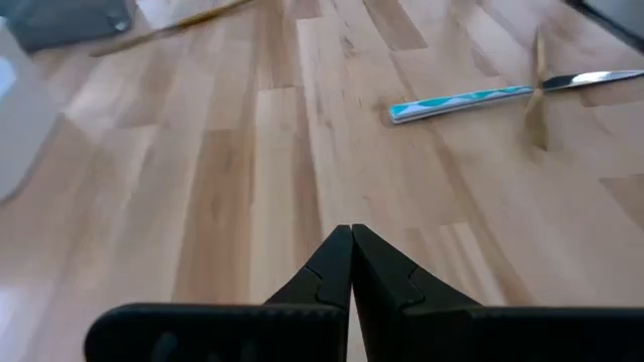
pixel [221, 170] distance from lens:
23.8 cm
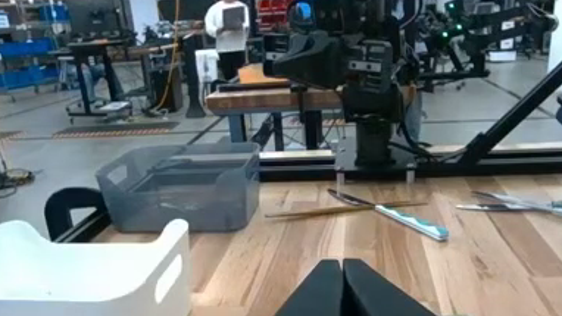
pixel [100, 91] distance from lens:
512.4 cm
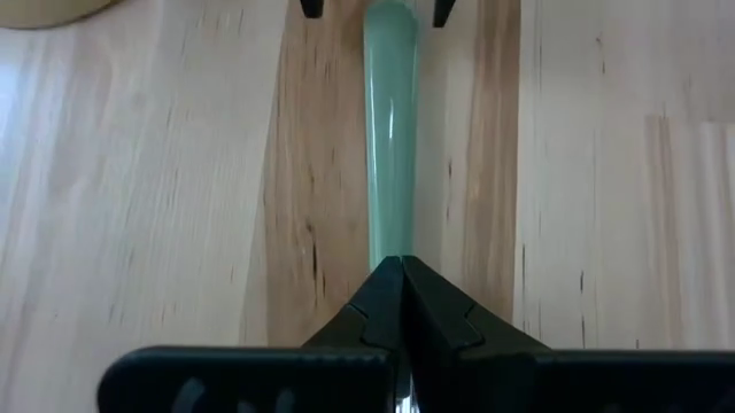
pixel [565, 333] distance from lens:
11.9 cm
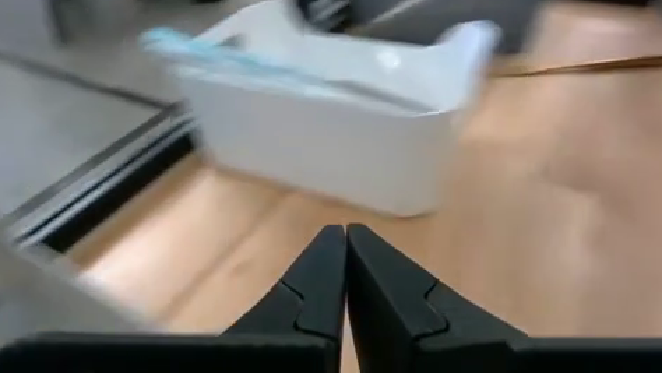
pixel [84, 206] distance from lens:
28.4 cm
